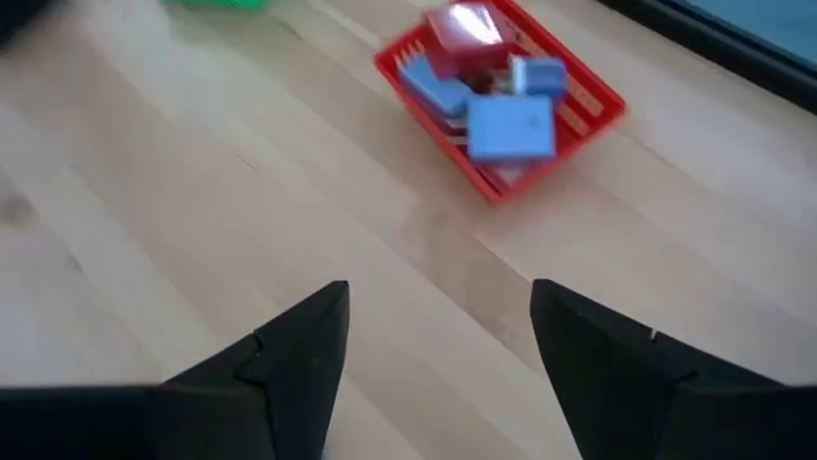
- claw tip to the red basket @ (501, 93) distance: 23.3 cm
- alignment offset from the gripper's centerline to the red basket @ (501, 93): right 5.7 cm and up 4.2 cm
